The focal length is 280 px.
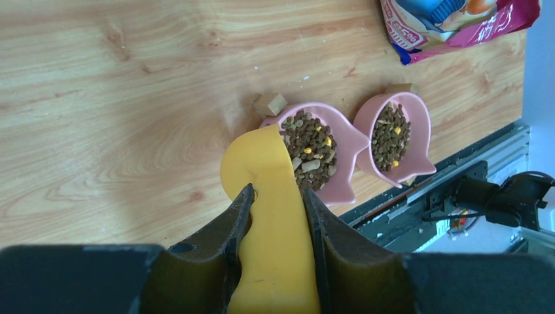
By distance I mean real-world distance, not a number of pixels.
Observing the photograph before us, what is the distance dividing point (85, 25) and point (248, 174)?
0.213 m

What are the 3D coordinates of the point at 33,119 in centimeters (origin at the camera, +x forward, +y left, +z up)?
(23.9, 21.3, 3.4)

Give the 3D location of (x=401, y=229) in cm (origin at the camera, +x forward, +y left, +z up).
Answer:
(51.6, -21.8, -12.9)

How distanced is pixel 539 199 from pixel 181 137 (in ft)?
1.765

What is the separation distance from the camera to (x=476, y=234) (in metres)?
0.661

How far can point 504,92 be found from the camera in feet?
2.003

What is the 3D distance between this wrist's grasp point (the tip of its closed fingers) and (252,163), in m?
0.028

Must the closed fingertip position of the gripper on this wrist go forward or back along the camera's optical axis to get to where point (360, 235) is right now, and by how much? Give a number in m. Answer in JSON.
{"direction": "back", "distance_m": 0.061}

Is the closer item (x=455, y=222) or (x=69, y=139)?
(x=69, y=139)

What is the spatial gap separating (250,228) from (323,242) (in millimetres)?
27

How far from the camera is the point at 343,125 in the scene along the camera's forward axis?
342 mm

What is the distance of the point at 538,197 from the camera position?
443 millimetres

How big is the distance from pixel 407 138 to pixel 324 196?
0.179 meters

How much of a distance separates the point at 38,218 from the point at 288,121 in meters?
0.259

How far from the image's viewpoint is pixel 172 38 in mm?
280

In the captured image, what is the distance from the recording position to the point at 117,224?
0.286m

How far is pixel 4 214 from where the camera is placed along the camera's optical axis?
0.793ft

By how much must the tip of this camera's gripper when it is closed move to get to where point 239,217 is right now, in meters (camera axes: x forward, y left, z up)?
(-0.050, 0.014, -0.003)

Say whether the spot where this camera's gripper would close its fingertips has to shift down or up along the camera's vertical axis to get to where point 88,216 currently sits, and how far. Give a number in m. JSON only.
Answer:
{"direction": "down", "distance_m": 0.038}

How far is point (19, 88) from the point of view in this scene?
23.1cm

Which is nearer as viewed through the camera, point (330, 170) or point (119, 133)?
point (119, 133)

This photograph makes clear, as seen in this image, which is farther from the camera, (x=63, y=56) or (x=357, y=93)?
(x=357, y=93)

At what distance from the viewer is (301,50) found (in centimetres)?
35.2

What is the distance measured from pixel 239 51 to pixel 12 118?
0.699 feet

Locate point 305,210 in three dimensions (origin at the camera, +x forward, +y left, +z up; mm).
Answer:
(116, -10, -21)

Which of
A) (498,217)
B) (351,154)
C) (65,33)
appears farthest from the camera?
(498,217)

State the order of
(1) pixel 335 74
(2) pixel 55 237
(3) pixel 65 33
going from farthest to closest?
(1) pixel 335 74
(2) pixel 55 237
(3) pixel 65 33
